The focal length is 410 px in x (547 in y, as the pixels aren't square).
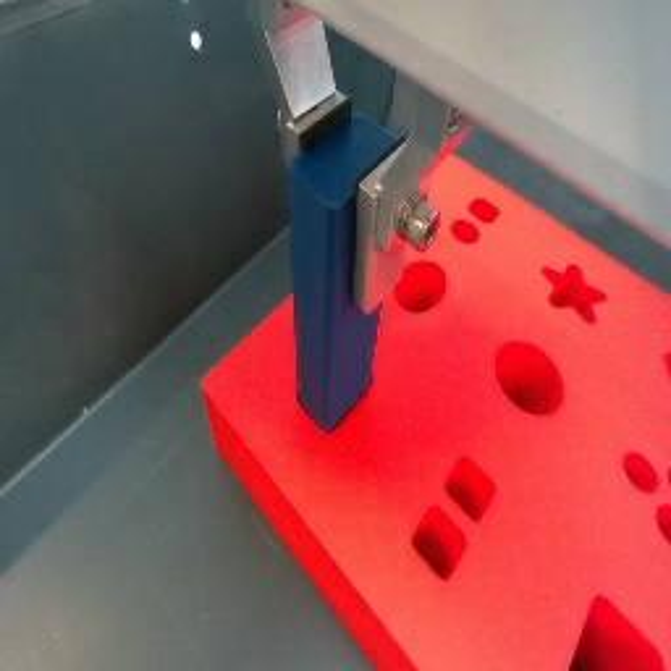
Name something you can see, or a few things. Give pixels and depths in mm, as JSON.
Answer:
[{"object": "board", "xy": [397, 515], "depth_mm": 172}, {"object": "bar", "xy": [336, 289], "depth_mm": 134}]

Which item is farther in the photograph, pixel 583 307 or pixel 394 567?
pixel 583 307

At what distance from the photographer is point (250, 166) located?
11.54 inches

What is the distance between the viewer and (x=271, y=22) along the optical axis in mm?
108

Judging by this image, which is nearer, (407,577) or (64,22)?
(407,577)

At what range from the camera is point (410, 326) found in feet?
0.733

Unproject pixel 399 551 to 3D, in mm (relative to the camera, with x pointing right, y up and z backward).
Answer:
(29, -66, -164)

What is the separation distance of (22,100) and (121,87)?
4.7cm

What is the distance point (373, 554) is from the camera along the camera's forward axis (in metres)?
0.164

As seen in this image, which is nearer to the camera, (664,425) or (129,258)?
(664,425)

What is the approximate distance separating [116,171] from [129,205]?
16 mm

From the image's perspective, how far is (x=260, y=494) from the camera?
0.671 feet

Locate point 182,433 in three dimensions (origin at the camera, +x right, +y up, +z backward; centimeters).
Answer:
(-8.5, -4.3, -23.9)

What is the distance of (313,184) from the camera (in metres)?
0.117

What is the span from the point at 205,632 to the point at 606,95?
0.210 m

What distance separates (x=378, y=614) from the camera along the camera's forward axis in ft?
0.501

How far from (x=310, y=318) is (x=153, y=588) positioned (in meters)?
0.135

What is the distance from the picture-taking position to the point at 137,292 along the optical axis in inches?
9.85
